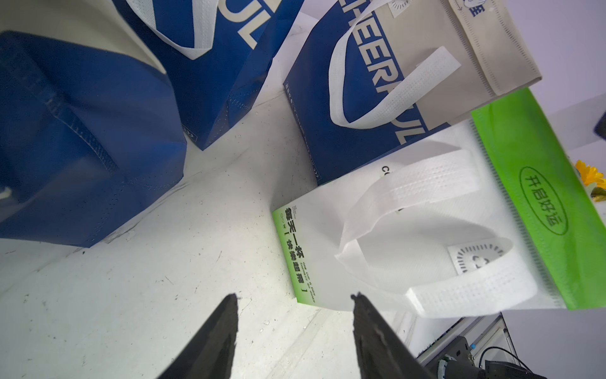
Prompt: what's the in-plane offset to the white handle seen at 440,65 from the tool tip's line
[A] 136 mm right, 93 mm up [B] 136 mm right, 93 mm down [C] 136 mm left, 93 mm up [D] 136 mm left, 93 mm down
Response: A

